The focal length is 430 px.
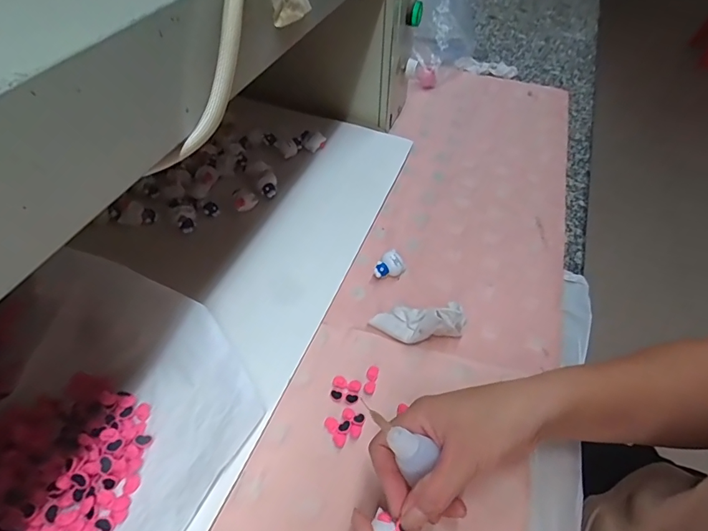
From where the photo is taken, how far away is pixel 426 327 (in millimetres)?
381

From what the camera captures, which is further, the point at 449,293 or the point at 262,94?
the point at 262,94

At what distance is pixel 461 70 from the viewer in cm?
75.1

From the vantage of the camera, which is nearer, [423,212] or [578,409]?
[578,409]

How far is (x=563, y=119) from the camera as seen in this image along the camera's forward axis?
0.658 m

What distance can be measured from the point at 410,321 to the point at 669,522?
23.4cm

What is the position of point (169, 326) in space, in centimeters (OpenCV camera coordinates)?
(-15.2, 5.1, 37.5)

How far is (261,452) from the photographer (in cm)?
33.7

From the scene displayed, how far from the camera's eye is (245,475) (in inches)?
12.85

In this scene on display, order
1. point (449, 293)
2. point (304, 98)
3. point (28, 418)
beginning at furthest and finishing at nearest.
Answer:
1. point (304, 98)
2. point (449, 293)
3. point (28, 418)

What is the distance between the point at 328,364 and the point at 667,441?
0.277 meters

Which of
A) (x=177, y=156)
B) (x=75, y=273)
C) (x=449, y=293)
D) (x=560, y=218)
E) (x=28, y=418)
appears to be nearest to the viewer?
(x=177, y=156)

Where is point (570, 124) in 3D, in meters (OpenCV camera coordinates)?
(0.340, -0.220, 0.648)

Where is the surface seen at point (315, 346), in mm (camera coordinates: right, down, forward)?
(-33, 74, 396)

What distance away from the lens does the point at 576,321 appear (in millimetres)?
412

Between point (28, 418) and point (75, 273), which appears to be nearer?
point (28, 418)

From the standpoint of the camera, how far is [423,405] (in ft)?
0.983

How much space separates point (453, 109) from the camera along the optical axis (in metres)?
0.672

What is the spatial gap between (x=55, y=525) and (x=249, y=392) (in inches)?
5.42

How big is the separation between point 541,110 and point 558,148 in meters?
0.108

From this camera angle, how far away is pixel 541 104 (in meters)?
0.685

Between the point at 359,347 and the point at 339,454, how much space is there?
0.094 metres

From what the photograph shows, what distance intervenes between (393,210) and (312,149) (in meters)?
0.134
